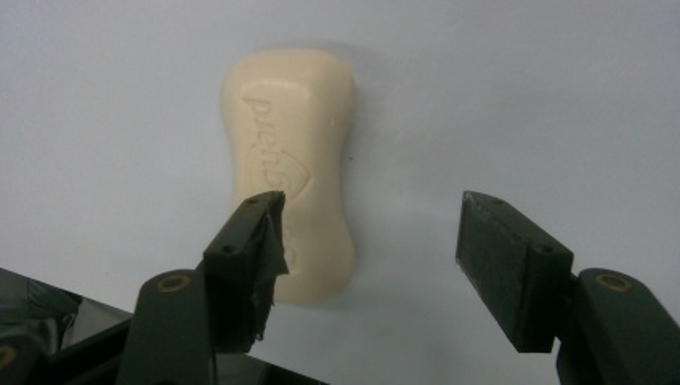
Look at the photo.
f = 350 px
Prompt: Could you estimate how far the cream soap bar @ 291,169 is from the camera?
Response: 12.5 cm

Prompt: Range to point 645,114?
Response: 13.0 cm

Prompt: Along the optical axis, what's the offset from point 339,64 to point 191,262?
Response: 4.2 cm

